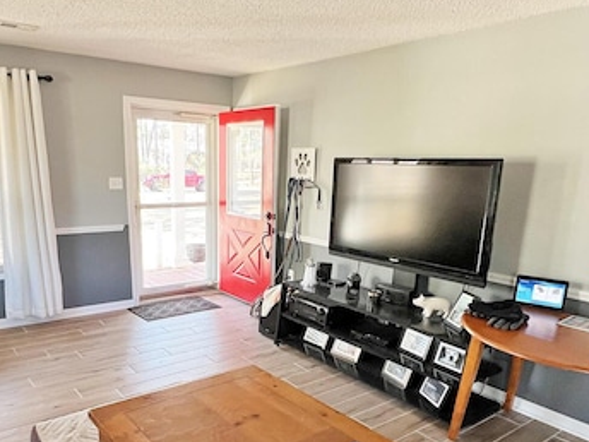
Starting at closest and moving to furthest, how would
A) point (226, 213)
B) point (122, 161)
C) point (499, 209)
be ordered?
point (499, 209), point (122, 161), point (226, 213)

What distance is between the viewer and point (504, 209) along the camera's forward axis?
2975 millimetres

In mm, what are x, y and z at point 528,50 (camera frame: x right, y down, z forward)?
(1250, -928, 2907)

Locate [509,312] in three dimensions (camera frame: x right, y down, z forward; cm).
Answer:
(103, 48, 243)

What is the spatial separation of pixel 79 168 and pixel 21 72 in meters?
0.88

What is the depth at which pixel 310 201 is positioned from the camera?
161 inches

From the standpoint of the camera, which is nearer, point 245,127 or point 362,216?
point 362,216

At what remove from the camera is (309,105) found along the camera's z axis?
13.4 ft

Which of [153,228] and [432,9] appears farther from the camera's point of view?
[153,228]

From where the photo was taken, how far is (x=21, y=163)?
325 centimetres

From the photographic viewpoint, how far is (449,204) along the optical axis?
2864 mm

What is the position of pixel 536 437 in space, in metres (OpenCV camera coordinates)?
(1.26, 1.18, 2.57)

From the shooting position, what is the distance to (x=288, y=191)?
4.28m

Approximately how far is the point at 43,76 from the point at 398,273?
3225mm

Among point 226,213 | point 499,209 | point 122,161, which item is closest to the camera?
point 499,209

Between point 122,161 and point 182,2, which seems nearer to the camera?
point 182,2

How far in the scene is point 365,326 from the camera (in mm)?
3207

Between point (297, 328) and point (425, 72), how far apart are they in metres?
2.04

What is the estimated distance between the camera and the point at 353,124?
3.76 meters

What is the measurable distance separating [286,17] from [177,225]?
2730 millimetres

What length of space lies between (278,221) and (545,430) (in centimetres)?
259

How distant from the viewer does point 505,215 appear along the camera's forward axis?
117 inches

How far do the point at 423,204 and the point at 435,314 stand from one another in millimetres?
683
